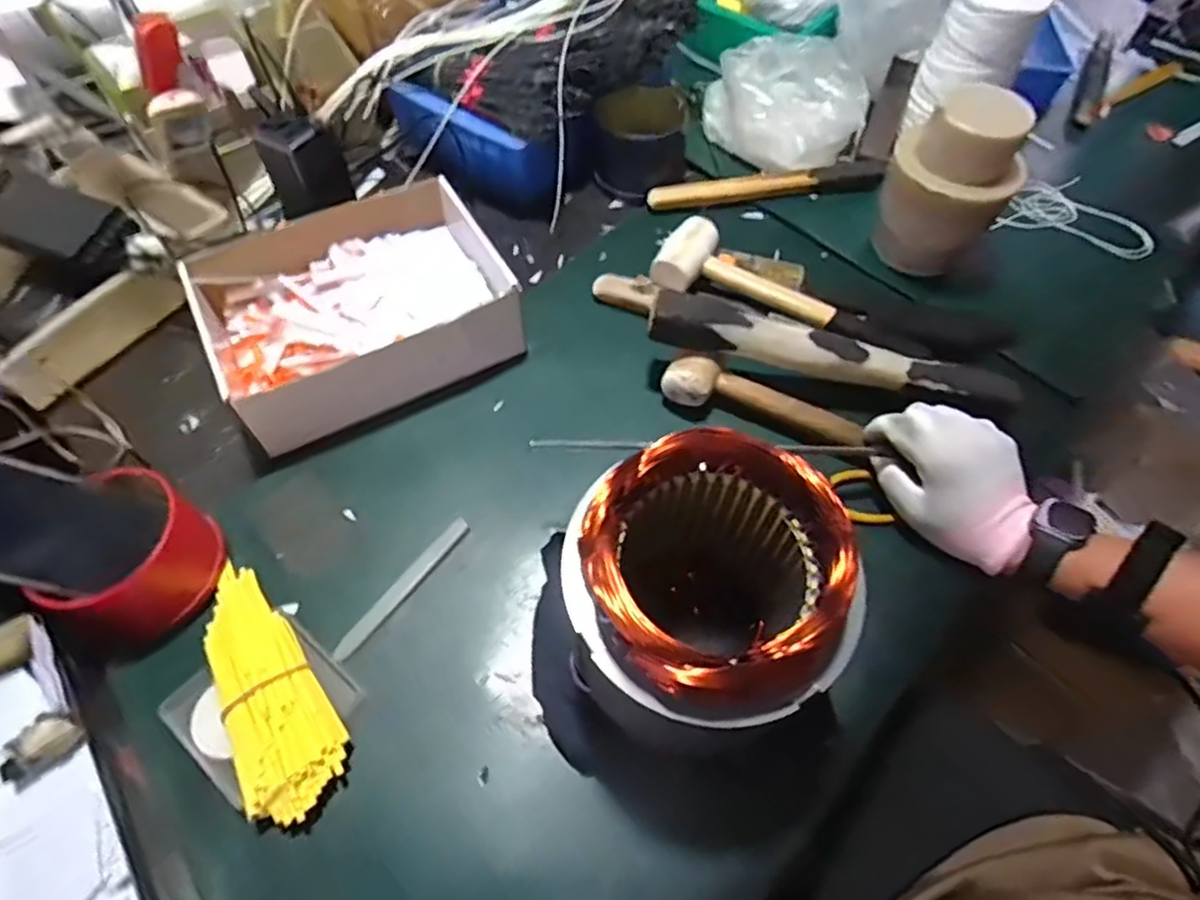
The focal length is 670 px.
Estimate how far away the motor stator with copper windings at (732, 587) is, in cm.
39.6
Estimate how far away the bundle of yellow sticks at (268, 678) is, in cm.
44.2
